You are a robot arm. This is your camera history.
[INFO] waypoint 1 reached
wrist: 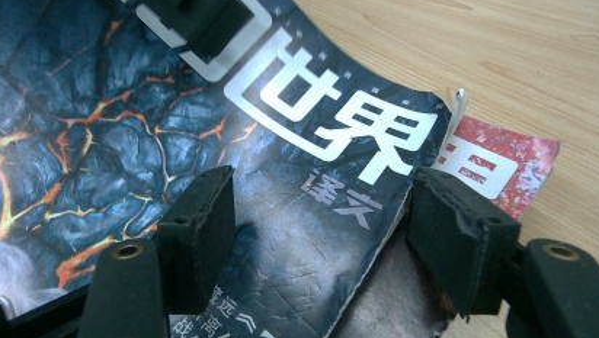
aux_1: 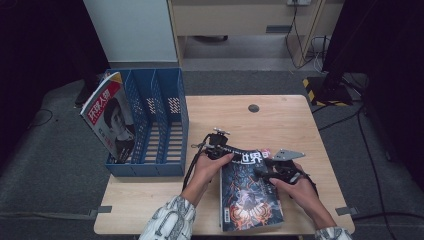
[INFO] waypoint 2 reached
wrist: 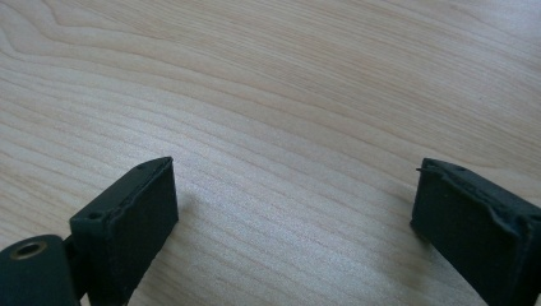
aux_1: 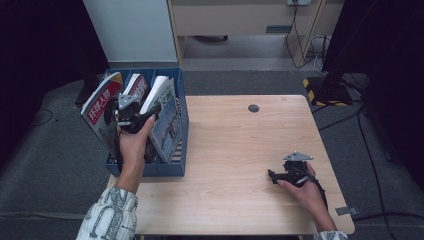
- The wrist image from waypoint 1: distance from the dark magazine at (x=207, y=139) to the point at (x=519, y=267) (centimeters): 9.5
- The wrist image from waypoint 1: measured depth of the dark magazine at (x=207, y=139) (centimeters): 11.0
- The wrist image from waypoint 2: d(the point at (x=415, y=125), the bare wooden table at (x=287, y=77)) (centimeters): 6.1
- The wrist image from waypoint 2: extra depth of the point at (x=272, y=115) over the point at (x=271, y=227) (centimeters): 2.2
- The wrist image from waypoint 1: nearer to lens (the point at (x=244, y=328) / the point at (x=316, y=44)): point at (x=244, y=328)
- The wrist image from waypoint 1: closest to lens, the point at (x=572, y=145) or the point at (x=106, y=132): point at (x=106, y=132)
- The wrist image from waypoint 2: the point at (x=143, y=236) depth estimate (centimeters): 6.6
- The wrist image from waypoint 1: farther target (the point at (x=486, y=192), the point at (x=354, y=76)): point at (x=354, y=76)
